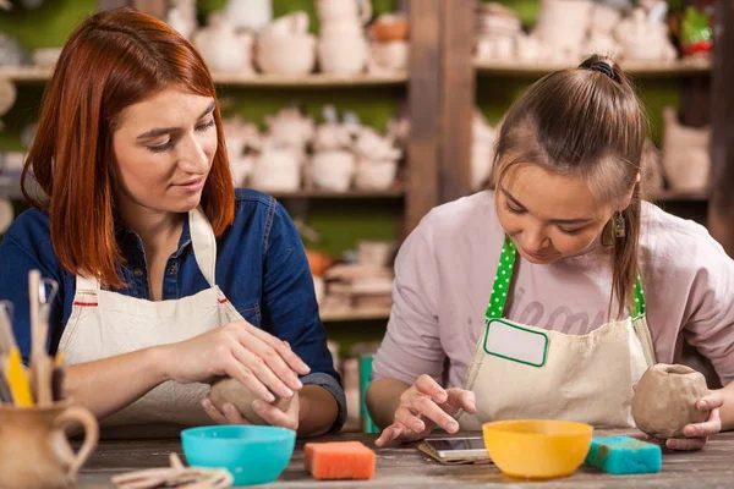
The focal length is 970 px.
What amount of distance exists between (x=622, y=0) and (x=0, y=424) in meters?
3.34

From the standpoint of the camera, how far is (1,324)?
1050 mm

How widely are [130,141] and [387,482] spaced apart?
78 centimetres

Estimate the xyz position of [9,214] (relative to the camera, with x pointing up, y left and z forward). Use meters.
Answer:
(0.10, 1.22, 3.30)

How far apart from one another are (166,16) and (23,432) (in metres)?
2.77

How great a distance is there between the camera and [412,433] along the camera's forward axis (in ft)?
4.78

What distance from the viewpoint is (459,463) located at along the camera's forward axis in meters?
1.30

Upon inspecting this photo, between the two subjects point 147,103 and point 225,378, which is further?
point 147,103

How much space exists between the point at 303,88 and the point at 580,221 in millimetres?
2465

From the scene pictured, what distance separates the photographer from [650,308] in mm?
1788

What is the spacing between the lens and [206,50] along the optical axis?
11.7 ft

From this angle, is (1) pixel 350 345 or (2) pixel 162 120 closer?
(2) pixel 162 120

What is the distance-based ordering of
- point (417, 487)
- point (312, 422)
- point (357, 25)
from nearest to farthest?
point (417, 487)
point (312, 422)
point (357, 25)

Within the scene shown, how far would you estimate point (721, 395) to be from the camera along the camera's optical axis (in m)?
1.48

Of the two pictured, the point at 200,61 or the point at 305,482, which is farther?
the point at 200,61

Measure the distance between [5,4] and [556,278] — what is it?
235cm

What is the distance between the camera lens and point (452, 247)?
1.83 meters

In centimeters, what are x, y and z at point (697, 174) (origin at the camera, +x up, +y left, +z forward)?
(27, -127, 371)

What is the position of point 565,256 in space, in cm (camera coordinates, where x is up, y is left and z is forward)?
(-2, -34, 167)

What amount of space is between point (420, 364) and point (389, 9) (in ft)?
7.77

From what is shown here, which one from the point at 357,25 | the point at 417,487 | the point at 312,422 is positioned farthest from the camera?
the point at 357,25

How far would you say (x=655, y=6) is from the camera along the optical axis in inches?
148

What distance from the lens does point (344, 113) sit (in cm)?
388
